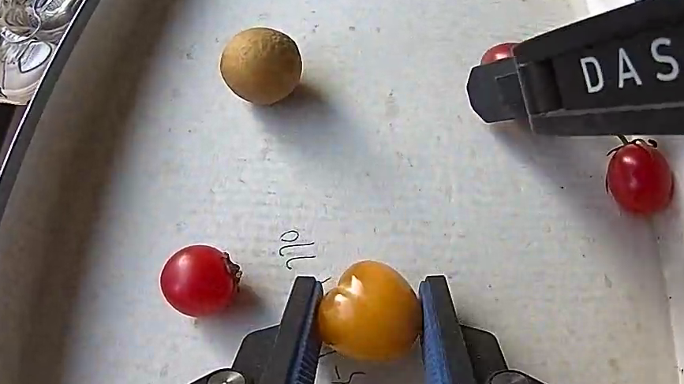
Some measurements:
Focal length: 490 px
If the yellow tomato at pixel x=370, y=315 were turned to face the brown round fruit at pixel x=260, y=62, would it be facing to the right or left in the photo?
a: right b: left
b: left
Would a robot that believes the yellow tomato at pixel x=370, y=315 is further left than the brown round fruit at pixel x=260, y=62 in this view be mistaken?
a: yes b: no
a: yes
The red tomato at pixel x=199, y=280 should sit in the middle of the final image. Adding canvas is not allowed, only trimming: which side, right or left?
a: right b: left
a: right
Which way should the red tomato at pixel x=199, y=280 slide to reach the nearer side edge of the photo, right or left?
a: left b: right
a: left
